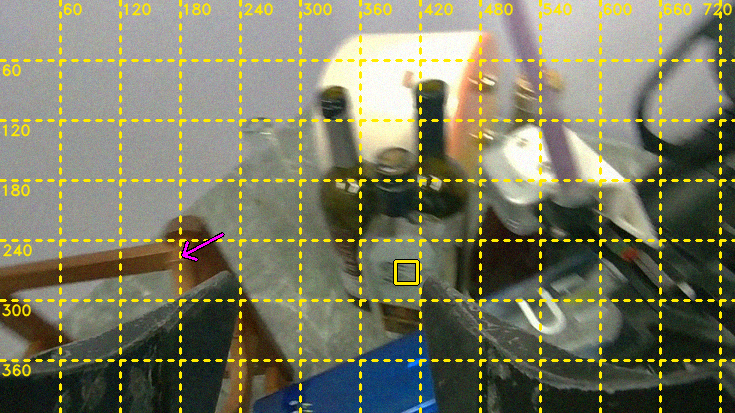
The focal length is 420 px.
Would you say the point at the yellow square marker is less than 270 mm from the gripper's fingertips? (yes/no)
Yes.
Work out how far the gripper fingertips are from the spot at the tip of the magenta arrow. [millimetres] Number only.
179
